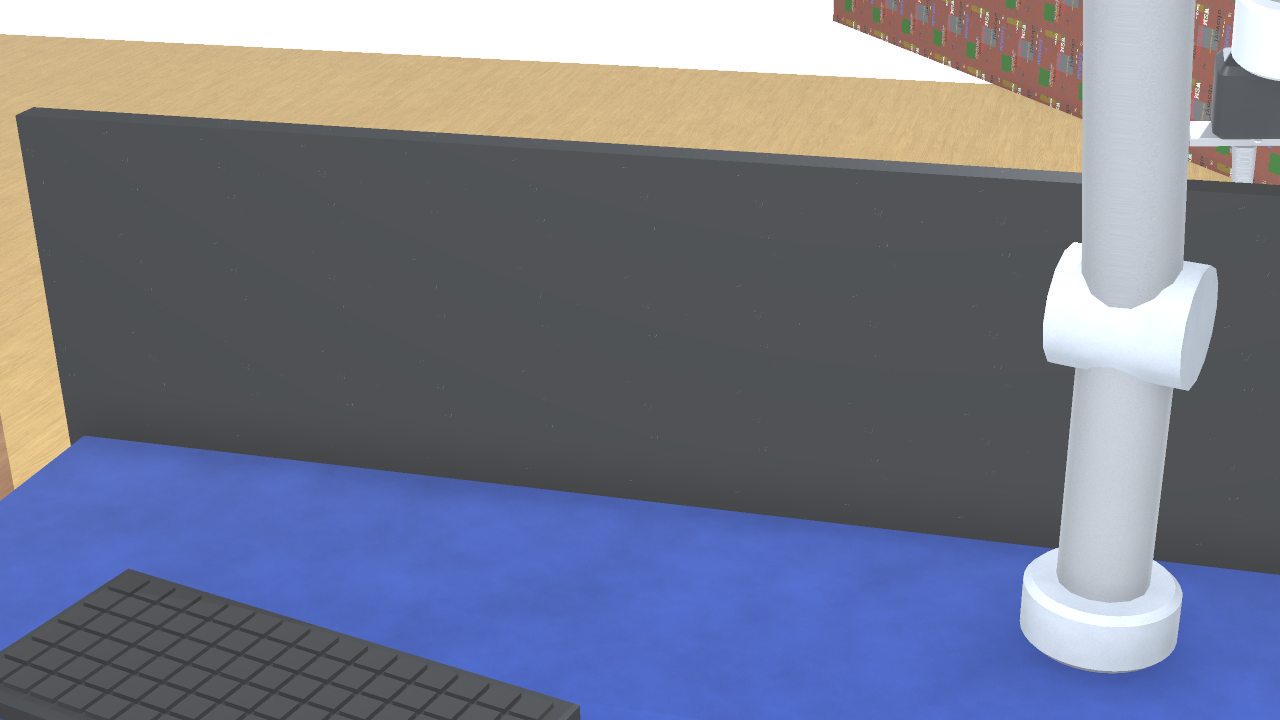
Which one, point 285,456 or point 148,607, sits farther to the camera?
point 285,456

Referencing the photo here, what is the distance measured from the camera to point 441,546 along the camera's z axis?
1032 millimetres

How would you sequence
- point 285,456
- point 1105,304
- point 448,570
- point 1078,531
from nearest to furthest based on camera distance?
point 1105,304, point 1078,531, point 448,570, point 285,456

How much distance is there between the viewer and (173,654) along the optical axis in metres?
0.898

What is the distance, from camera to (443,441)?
110.3cm

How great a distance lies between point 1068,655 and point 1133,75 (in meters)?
0.315

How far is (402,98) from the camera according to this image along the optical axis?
487.8cm

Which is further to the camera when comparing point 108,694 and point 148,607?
point 148,607

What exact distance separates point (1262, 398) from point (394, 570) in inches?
19.82

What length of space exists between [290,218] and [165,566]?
22.7 centimetres

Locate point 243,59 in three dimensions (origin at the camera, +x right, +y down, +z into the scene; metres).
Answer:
(-1.239, -0.939, 5.342)

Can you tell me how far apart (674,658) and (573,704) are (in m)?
0.081

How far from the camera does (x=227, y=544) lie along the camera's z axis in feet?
3.407

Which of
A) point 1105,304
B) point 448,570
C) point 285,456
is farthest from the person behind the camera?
point 285,456

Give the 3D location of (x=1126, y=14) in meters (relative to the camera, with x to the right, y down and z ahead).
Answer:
(0.210, -0.149, 0.739)

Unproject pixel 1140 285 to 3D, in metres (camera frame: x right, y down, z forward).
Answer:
(0.239, -0.036, 0.818)

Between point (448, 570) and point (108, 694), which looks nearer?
point (108, 694)

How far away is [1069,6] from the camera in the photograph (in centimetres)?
452.9

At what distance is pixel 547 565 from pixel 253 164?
1.015 ft

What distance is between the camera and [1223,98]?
106.1 cm

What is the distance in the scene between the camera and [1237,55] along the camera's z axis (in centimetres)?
104.5

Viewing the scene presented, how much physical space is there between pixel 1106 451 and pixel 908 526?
0.196 m

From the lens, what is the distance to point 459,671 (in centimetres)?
88.5
